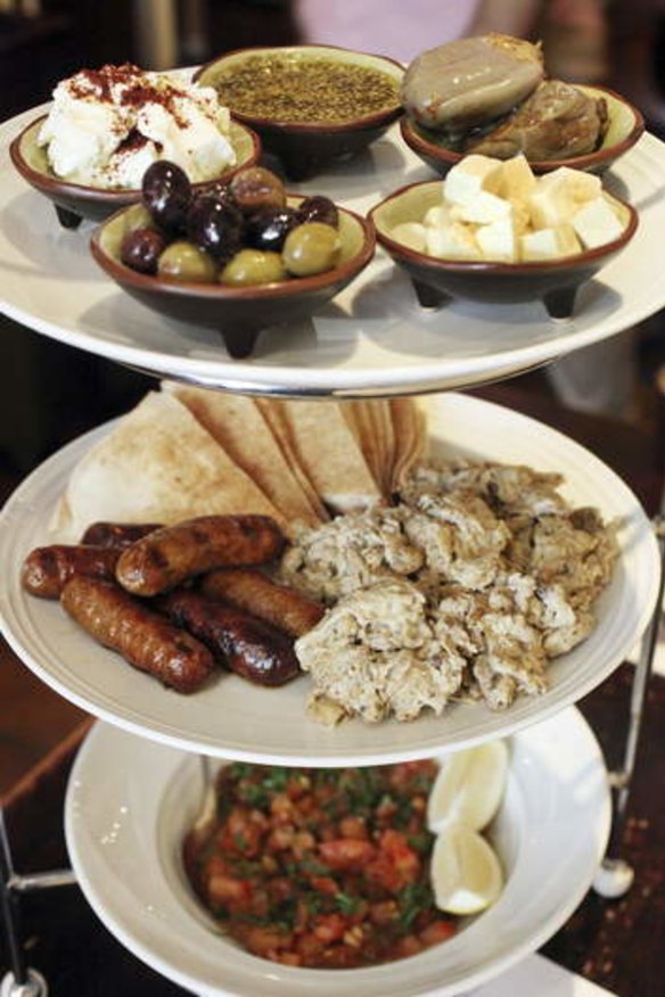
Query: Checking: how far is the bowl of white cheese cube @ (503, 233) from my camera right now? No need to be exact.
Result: About 75 centimetres.
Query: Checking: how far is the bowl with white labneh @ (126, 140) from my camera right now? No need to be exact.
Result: About 79 centimetres.
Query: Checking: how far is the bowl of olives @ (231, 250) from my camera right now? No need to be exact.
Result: About 73 centimetres.
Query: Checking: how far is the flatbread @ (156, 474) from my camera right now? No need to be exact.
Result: About 92 centimetres.
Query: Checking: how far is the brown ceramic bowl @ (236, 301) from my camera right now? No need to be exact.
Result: About 72 centimetres.
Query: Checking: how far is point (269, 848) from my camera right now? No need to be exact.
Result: About 102 centimetres.
